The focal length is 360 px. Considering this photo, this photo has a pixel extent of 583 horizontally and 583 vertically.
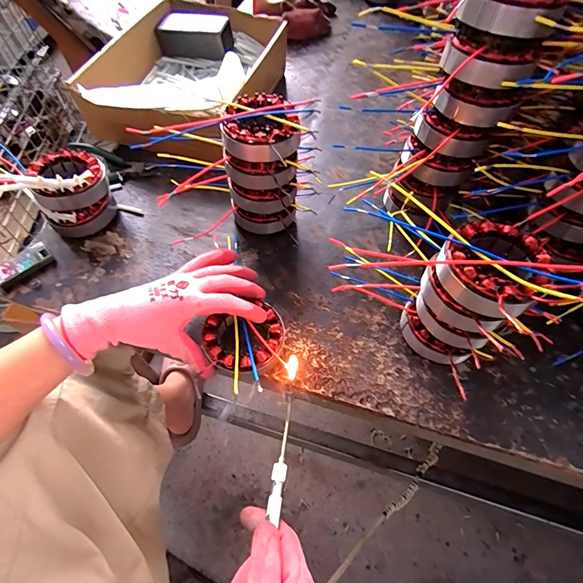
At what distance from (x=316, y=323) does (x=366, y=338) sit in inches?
2.39

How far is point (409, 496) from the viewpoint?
1.873ft

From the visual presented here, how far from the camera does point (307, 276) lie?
467mm

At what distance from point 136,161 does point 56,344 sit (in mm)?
323

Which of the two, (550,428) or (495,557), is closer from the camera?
(550,428)

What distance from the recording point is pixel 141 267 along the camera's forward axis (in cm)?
46.6

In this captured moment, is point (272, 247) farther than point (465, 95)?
Yes

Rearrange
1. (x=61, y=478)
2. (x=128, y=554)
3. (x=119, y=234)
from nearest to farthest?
(x=61, y=478) → (x=128, y=554) → (x=119, y=234)

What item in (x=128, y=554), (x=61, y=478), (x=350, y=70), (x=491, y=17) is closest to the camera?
(x=491, y=17)

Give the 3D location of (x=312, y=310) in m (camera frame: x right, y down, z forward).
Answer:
(0.025, 0.023, 0.441)

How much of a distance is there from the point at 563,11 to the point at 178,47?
0.59m

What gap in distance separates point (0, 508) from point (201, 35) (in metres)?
0.72

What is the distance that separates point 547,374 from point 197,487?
29.90 inches

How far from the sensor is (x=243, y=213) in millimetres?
472

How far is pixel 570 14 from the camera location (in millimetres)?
298

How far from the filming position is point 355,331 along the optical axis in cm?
42.7

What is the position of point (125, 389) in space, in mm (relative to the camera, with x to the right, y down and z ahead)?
(-241, 143, 524)

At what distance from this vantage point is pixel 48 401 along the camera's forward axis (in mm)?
354

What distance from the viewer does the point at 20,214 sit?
1027mm

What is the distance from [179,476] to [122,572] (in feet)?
1.59

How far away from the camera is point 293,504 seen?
0.80 meters

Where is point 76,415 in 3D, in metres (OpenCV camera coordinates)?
(-0.228, 0.132, 0.382)

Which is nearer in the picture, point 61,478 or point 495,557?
point 61,478
